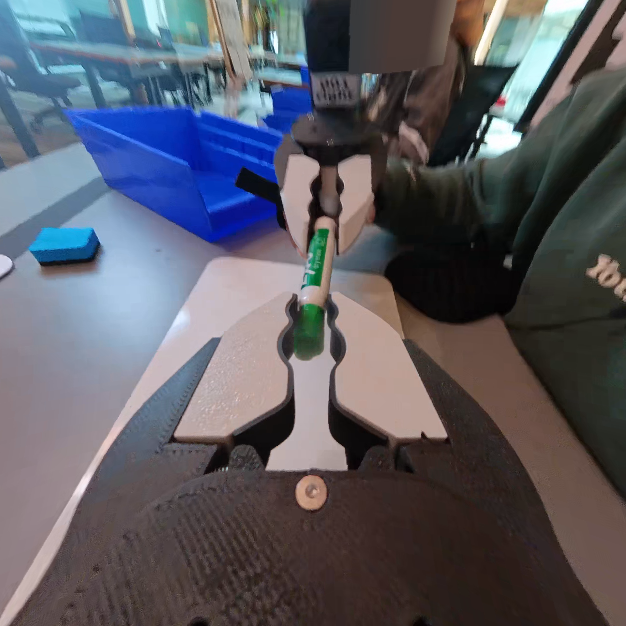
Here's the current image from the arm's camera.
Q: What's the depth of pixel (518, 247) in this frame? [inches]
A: Around 13.1 in.
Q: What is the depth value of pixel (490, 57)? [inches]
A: Around 171.6 in.
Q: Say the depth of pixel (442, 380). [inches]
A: Around 3.1 in.
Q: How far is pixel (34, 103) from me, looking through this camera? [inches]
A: Around 120.8 in.
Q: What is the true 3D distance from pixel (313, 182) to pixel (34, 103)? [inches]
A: Around 193.8 in.
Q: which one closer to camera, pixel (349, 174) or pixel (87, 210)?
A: Pixel (349, 174).
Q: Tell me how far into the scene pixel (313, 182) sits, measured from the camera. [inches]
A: Around 8.4 in.
